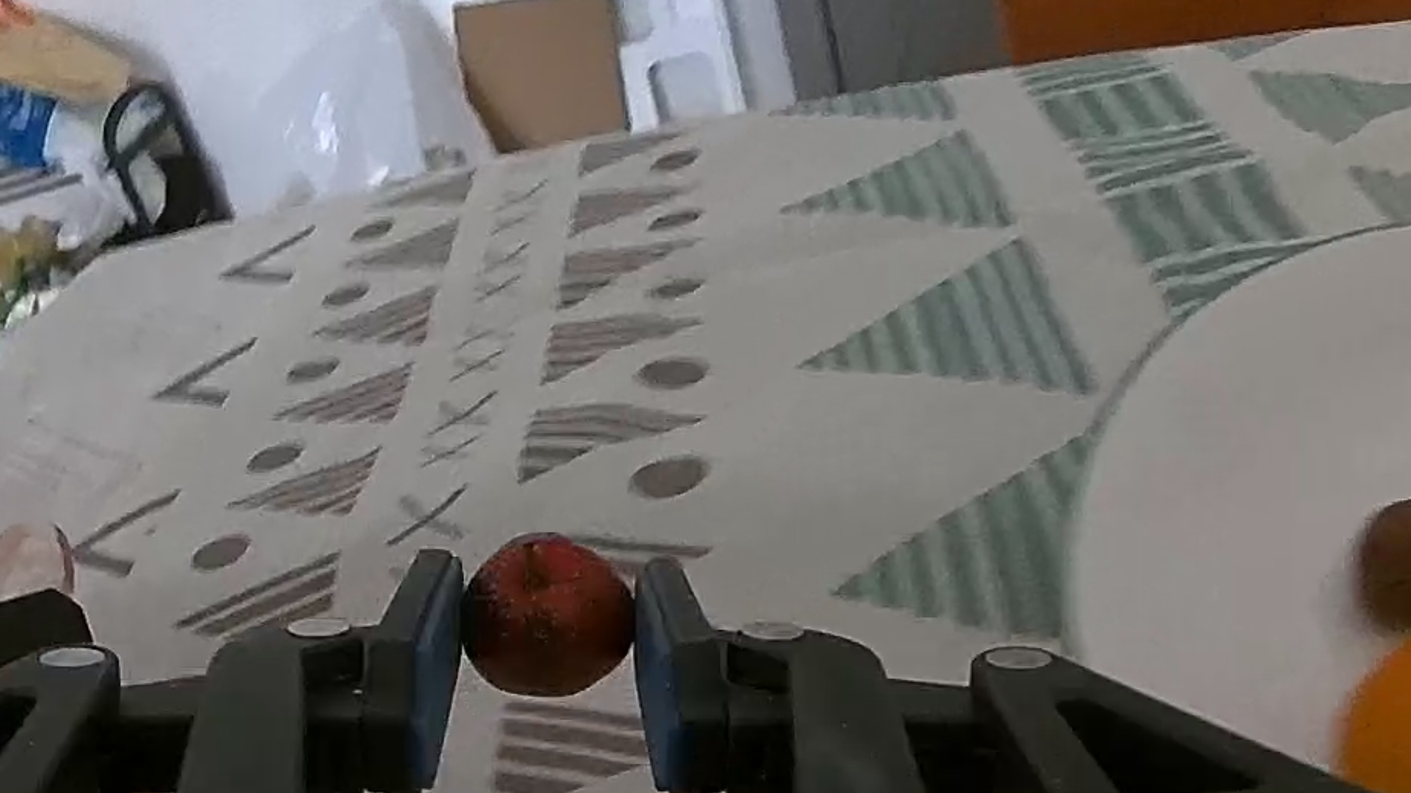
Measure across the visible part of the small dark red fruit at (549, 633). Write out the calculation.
Physical span ~ 1.9 cm
Edges: (549, 534), (549, 697)
Apparent span = 697 - 534 = 163 px
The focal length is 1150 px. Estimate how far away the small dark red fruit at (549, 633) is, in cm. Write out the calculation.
Depth = focal length * physical span / apparent span = 1150 * 1.9 / 163 = 13.4 cm
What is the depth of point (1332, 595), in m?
0.181
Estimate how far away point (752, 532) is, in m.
0.258
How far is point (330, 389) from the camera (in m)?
0.370
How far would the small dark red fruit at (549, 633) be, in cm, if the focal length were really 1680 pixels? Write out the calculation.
Depth = focal length * physical span / apparent span = 1680 * 1.9 / 163 = 19.6 cm
